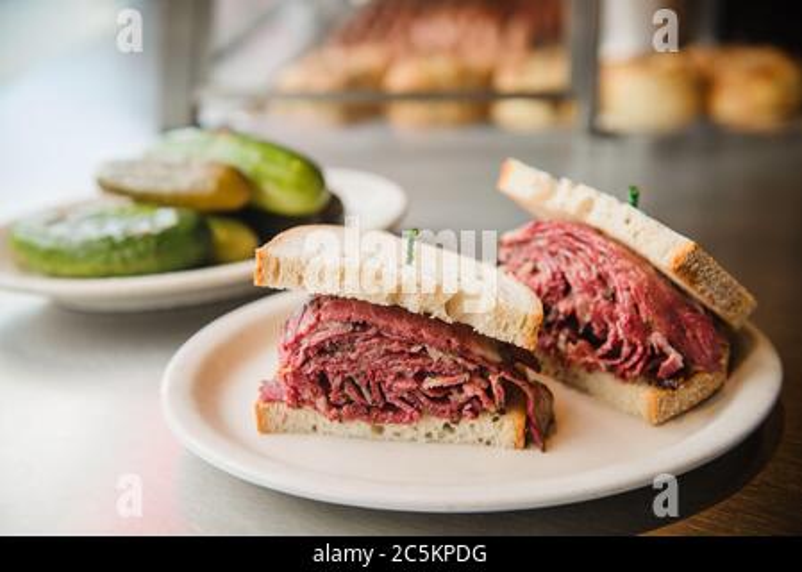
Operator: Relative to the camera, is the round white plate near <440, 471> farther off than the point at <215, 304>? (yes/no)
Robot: no
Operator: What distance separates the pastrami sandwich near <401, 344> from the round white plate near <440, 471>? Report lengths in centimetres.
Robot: Around 5.2 cm.
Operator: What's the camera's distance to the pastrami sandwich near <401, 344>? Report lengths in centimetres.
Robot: The pastrami sandwich near <401, 344> sits about 61.3 cm away.
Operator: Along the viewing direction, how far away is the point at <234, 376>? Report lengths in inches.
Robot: That's 26.3 in.
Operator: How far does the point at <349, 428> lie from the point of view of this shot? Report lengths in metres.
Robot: I'd estimate 0.619 m.
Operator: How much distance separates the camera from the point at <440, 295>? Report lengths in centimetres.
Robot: About 60.4 cm from the camera.
